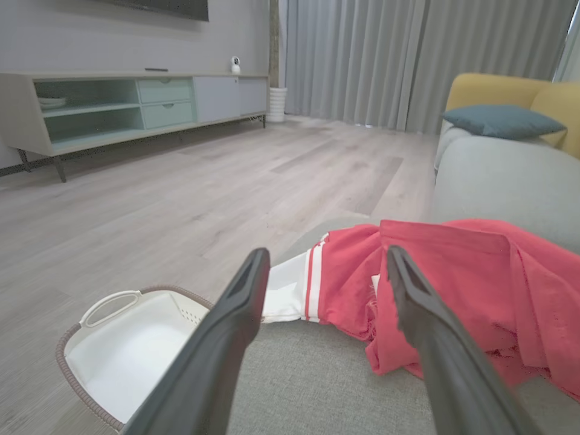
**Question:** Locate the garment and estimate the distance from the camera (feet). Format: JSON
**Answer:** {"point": [483, 296], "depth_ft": 0.7}

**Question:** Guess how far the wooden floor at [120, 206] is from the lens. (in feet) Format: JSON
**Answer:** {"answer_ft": 4.6}

